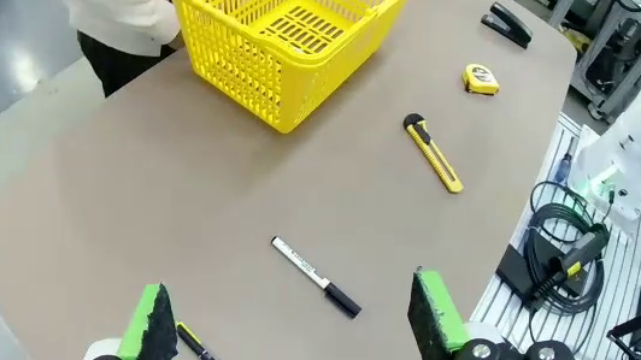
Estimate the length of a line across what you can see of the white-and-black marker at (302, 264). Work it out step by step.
Physical span ≈ 13.7 cm
Opposite edges: (273, 238), (357, 314)
Span in the image = √((357 - 273)² + (314 - 238)²) = 113 px
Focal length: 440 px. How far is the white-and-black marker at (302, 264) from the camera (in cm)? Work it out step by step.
Depth = focal length × physical span / span in the image = 440 × 13.7 / 113 = 53.3 cm
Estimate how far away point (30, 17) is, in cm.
205.6
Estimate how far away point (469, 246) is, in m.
0.553
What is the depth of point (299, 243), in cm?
53.3
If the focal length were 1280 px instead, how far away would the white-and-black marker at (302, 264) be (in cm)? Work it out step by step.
Depth = focal length × physical span / span in the image = 1280 × 13.7 / 113 = 155.2 cm
